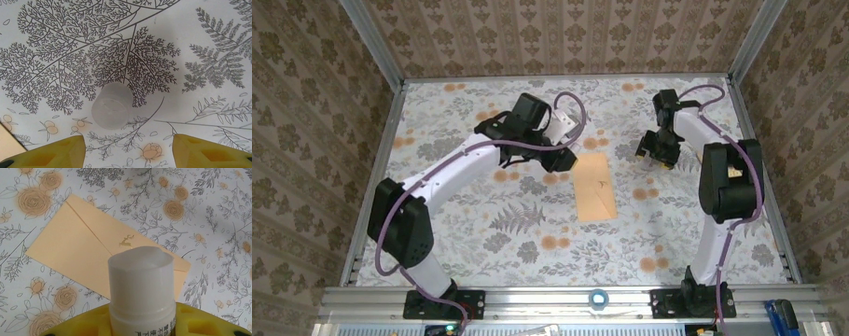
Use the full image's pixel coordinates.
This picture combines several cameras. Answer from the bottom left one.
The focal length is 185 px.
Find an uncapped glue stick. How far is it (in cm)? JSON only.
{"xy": [140, 278], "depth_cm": 5.7}
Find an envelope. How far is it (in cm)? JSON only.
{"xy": [82, 254], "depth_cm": 26.0}
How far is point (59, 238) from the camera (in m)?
0.256
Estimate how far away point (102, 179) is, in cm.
30.1
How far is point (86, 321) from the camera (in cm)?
7.3
